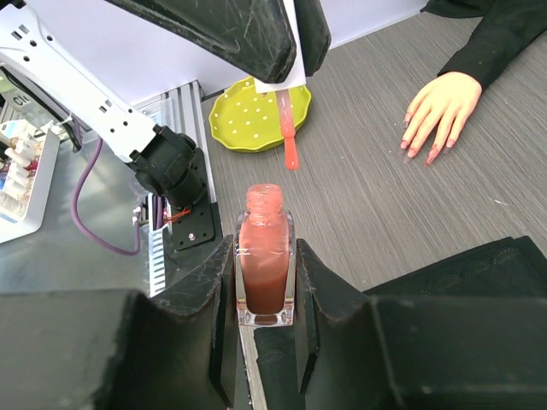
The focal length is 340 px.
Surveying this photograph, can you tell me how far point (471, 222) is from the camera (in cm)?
42.5

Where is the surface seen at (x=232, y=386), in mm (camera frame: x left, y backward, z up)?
(13, -105, -57)

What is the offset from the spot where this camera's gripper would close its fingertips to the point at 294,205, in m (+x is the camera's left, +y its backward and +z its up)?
(-0.033, -0.363, 0.017)

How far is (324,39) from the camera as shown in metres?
0.10

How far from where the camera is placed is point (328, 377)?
2.49 inches

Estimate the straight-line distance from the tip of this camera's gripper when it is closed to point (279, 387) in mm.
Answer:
303

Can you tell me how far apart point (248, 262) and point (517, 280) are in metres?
0.39

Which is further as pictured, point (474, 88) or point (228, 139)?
point (228, 139)

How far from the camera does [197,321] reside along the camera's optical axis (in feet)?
0.17

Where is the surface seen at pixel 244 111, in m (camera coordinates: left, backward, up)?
(0.059, -0.641, 0.178)

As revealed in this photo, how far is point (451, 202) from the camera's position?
446mm

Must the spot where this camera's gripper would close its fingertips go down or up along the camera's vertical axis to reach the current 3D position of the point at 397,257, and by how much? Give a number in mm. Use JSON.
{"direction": "down", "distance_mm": 50}

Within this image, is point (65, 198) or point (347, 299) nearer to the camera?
point (347, 299)

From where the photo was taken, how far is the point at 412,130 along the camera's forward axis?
1.631 feet

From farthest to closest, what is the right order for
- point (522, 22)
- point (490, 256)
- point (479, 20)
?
point (479, 20) → point (522, 22) → point (490, 256)

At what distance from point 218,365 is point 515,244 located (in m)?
0.43

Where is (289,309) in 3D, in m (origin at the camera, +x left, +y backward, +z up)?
(-0.005, -0.116, -0.036)

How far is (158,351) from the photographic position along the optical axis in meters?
0.04

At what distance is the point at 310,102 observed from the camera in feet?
2.01

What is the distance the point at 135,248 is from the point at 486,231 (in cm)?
51.9

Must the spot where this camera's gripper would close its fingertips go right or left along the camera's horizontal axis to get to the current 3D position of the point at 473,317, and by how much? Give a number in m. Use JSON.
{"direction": "right", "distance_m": 0.023}

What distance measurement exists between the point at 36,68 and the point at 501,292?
1.866ft

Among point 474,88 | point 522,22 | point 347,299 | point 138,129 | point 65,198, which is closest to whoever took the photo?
point 347,299

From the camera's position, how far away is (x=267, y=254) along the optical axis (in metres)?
0.10

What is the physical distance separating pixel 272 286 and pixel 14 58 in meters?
0.41

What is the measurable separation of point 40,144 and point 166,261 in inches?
17.93

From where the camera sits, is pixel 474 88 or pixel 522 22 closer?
pixel 474 88
